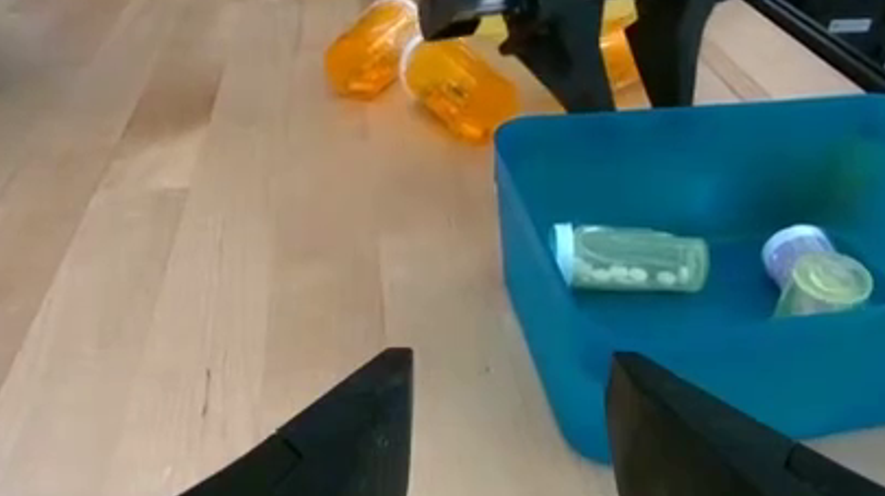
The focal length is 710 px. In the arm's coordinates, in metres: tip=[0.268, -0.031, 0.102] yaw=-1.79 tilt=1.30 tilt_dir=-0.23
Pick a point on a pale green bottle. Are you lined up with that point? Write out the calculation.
Pale green bottle: at (636, 256)
Where the gripper would land if lowered straight down: below the image
Error right in the image ≈ 0.070 m
Error up in the image ≈ 0.160 m
Image right, in the arm's axes = (cos(yaw), sin(yaw)) = (cos(-1.79), sin(-1.79)) = (-0.217, -0.976)
Image up, in the arm's axes = (-sin(yaw), cos(yaw)) = (0.976, -0.217)
Move = error right × image right + error up × image up = 0.070 × (-0.217, -0.976) + 0.160 × (0.976, -0.217) = (0.141, -0.103) m
Goal = tip + move = (0.268, -0.031) + (0.141, -0.103) = (0.409, -0.134) m
Length of the move = √(0.141² + (-0.103)²) = 0.175 m
Lined up (within 0.02 m)? 0.175 ≥ 0.02, so no
